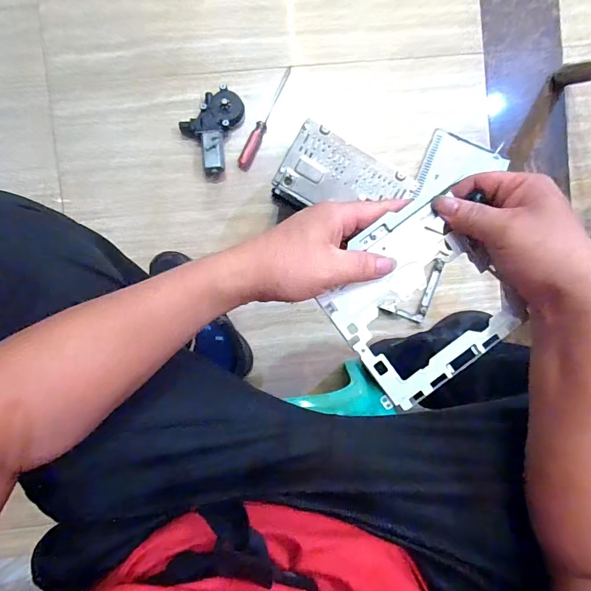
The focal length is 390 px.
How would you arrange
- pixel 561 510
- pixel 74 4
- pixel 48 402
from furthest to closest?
pixel 74 4, pixel 561 510, pixel 48 402

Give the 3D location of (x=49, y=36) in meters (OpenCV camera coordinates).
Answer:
(-0.438, -0.460, 0.686)

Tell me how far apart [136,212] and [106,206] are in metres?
0.057

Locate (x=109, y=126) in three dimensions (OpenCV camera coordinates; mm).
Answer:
(-340, -308, 703)

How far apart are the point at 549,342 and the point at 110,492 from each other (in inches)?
15.51

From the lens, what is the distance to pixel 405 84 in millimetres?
763

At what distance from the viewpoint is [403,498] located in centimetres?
34.7

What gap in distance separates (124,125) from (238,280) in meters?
0.591

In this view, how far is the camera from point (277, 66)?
72.3 cm

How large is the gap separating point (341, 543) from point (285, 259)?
0.796ft

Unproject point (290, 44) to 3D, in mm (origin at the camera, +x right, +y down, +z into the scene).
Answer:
(-9, -471, 725)

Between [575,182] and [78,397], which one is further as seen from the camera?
[575,182]

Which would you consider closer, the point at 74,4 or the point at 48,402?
the point at 48,402

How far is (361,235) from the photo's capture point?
0.310 m

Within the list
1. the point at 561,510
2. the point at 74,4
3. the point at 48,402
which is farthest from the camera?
the point at 74,4

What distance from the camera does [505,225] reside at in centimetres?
27.0

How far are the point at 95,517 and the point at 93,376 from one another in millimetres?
178

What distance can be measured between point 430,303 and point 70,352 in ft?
2.083

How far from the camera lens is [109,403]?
289mm

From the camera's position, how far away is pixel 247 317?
73.0 cm

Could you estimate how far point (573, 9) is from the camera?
738 mm

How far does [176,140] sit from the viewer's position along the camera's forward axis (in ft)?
2.341

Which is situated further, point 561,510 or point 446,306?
point 446,306
